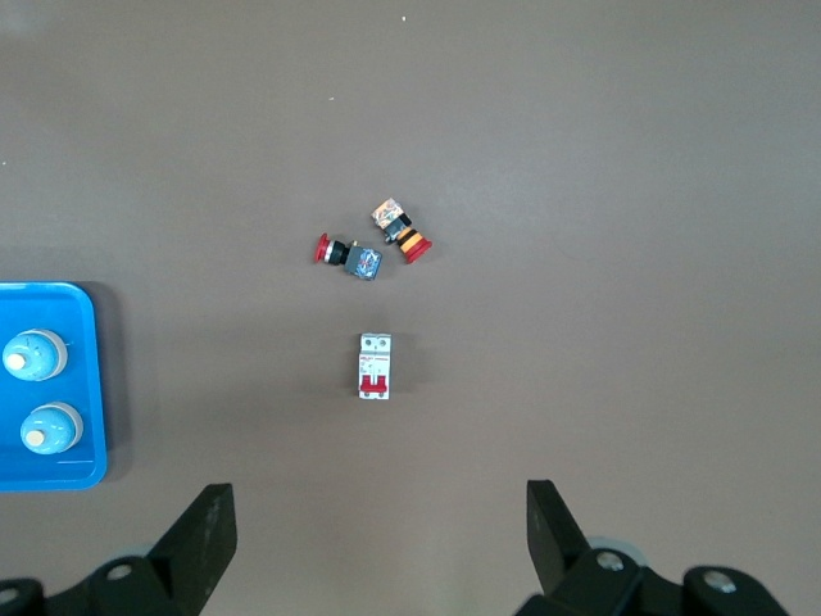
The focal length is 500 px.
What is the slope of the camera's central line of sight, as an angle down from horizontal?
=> 83 degrees.
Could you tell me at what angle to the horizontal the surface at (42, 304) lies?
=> 2 degrees.
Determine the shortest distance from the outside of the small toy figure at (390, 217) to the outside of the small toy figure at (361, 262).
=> 1.8 cm.
